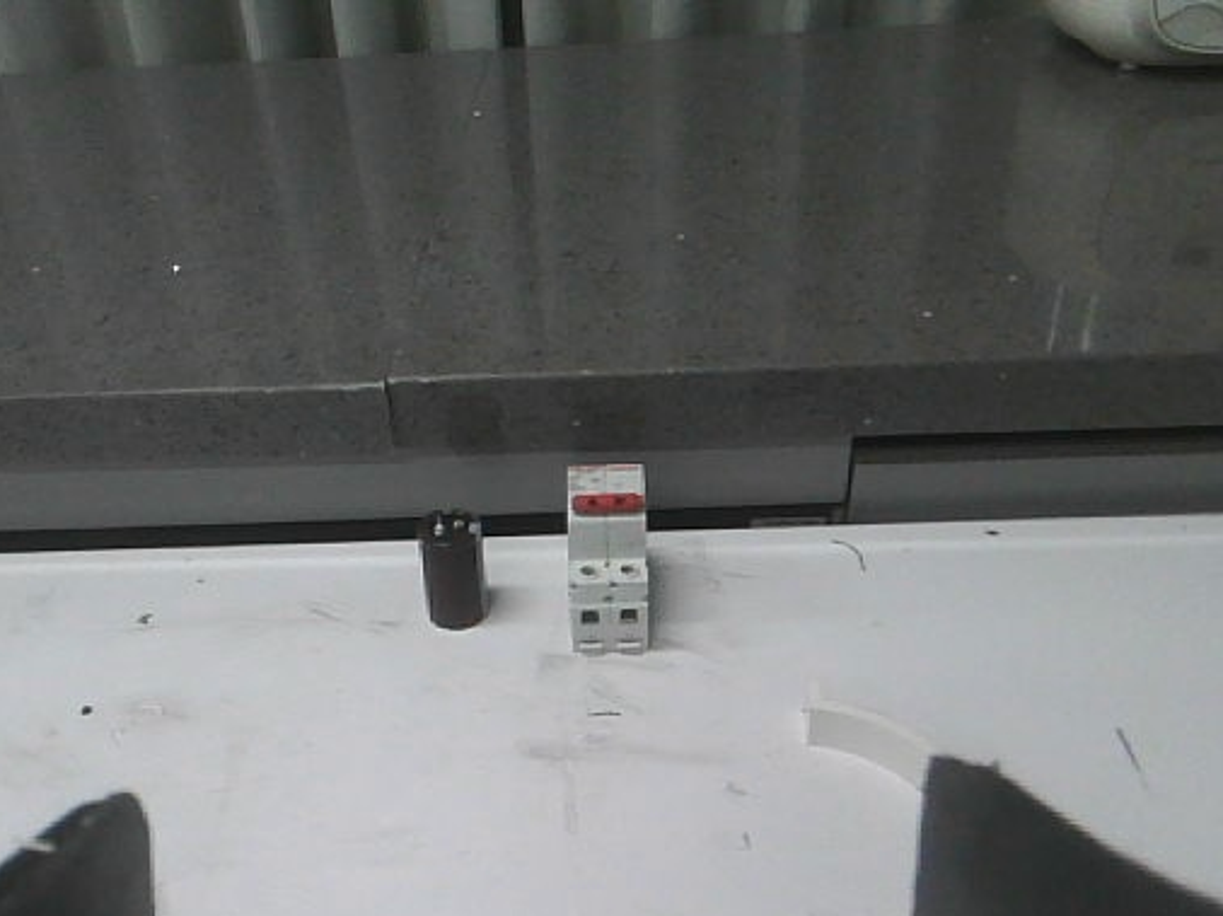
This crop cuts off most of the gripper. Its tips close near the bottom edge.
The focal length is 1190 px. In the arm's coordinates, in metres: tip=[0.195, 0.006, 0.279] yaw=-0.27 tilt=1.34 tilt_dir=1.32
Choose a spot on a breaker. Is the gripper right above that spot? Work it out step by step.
Breaker: pixel (607, 496)
Going straight down, the gripper lands: below the picture
Error right in the picture ≈ 0.017 m
Error up in the picture ≈ 0.368 m
Picture right, in the arm's axes = (cos(yaw), sin(yaw)) = (cos(-0.27), sin(-0.27)) = (0.964, -0.267)
Picture up, in the arm's axes = (-sin(yaw), cos(yaw)) = (0.267, 0.964)
Move = error right × picture right + error up × picture up = 0.017 × (0.964, -0.267) + 0.368 × (0.267, 0.964) = (0.115, 0.350) m
Target = tip + move = (0.195, 0.006) + (0.115, 0.350) = (0.310, 0.356) m
Length of the move = √(0.115² + 0.350²) = 0.368 m
Lined up (within 0.02 m)? 0.368 ≥ 0.02, so no
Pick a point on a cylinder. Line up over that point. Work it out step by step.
Cylinder: pixel (450, 532)
Going straight down, the gripper lands: below the picture
Error right in the picture ≈ -0.056 m
Error up in the picture ≈ 0.376 m
Picture right, in the arm's axes = (cos(yaw), sin(yaw)) = (cos(-0.27), sin(-0.27)) = (0.964, -0.267)
Picture up, in the arm's axes = (-sin(yaw), cos(yaw)) = (0.267, 0.964)
Move = error right × picture right + error up × picture up = -0.056 × (0.964, -0.267) + 0.376 × (0.267, 0.964) = (0.046, 0.377) m
Target = tip + move = (0.195, 0.006) + (0.046, 0.377) = (0.241, 0.383) m
Length of the move = √(0.046² + 0.377²) = 0.380 m
Lined up before moving (within 0.02 m)? 0.380 ≥ 0.02, so no
